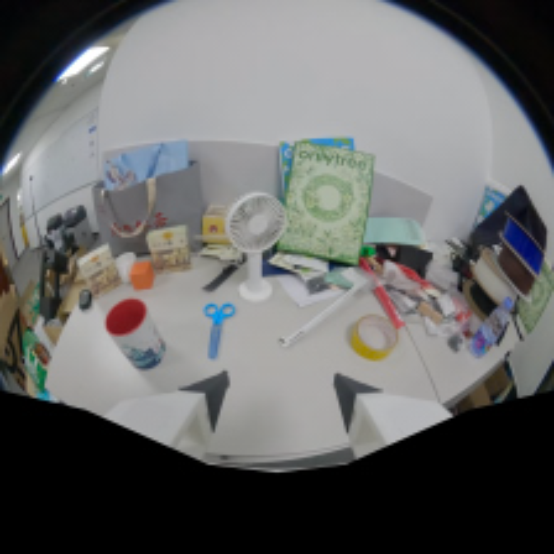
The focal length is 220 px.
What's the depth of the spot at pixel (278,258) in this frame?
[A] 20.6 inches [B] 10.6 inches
A
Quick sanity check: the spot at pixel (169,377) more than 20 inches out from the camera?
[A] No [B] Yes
A
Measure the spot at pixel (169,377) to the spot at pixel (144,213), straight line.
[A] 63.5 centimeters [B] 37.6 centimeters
B
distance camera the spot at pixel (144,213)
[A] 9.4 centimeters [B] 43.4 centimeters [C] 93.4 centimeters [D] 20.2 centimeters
B
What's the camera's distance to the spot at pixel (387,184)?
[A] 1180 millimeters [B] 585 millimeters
B
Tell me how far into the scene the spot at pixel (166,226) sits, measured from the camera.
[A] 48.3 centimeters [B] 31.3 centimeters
A
